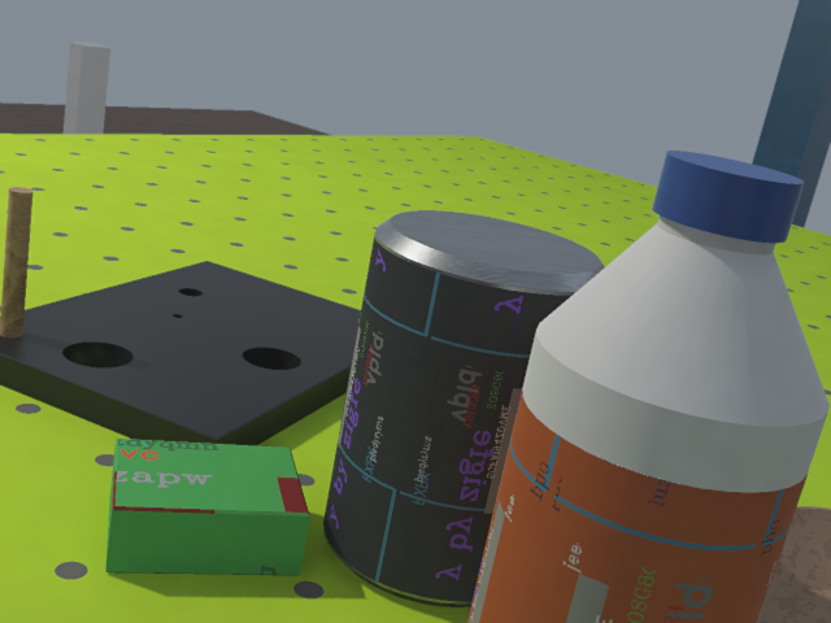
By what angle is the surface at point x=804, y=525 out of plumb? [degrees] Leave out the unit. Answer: 44
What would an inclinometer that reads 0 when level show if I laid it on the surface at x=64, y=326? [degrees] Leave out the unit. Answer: 0
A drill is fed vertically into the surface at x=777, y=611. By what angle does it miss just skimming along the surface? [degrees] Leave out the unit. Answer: 90
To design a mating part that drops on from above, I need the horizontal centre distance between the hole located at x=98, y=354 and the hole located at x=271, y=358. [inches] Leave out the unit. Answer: 2.9
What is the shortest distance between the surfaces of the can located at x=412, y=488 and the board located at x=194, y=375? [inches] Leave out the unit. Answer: 1.9
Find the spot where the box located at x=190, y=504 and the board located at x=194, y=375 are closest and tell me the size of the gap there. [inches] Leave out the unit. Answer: 0.8
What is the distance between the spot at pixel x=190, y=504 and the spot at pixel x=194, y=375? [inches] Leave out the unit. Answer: 4.7
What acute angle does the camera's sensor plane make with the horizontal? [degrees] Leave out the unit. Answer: 73
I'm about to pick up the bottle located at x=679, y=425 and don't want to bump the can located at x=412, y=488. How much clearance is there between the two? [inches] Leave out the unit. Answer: 0.7
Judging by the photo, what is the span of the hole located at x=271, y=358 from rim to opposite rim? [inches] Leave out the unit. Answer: 1.0
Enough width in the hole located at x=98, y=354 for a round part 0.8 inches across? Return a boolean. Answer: True
